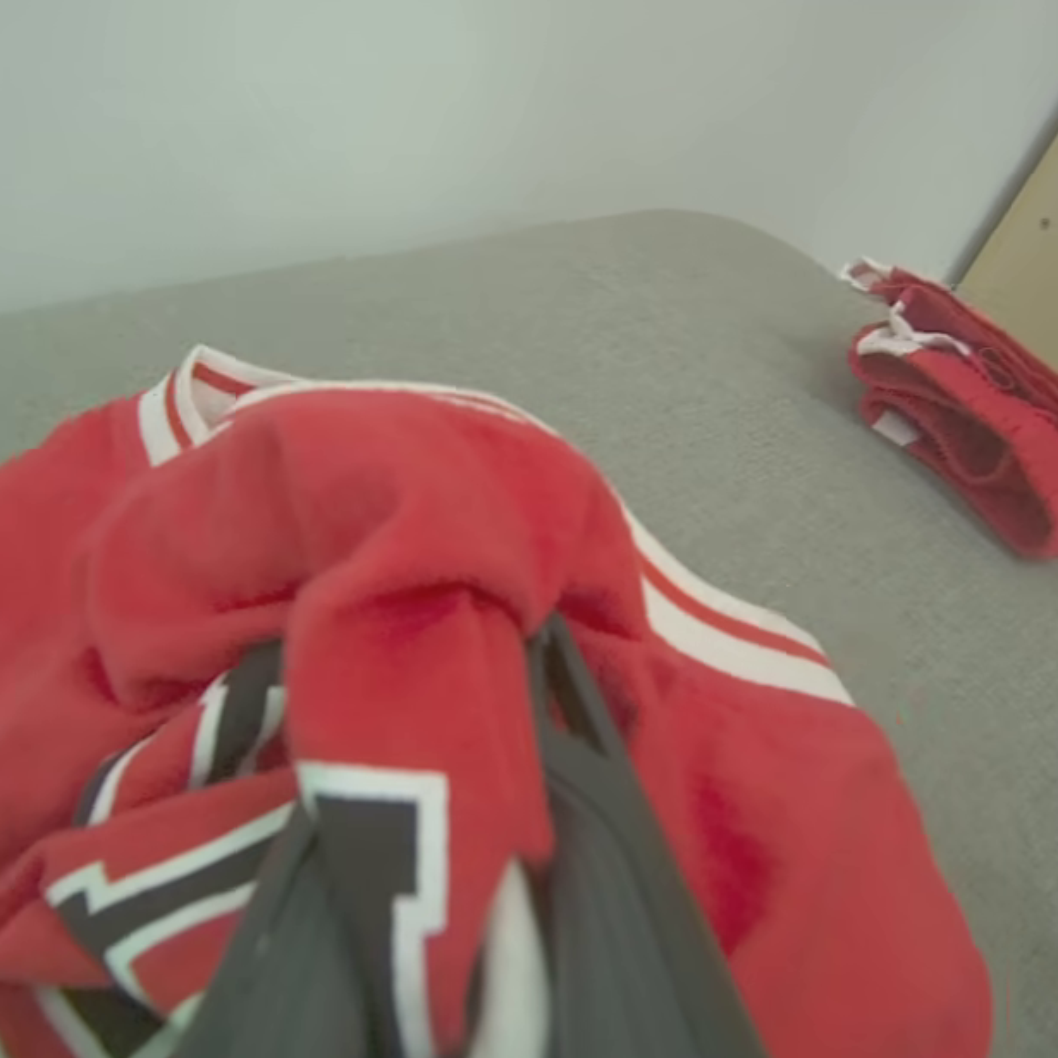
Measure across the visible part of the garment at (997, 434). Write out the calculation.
Real size ≈ 6.0 cm
Opposite edges: (962, 493), (1041, 362)
Size in pixels = √((1041 − 962)² + (493 − 362)²) = 153 px
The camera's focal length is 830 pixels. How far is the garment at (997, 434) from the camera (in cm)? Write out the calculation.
Distance = focal length × real size ÷ size in pixels = 830 × 6.0 ÷ 153 = 32.5 cm
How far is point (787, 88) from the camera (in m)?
0.700
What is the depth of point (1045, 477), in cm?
32.2
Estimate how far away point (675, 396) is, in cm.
35.7
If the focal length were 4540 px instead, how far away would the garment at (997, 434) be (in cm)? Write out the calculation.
Distance = focal length × real size ÷ size in pixels = 4540 × 6.0 ÷ 153 = 178.0 cm
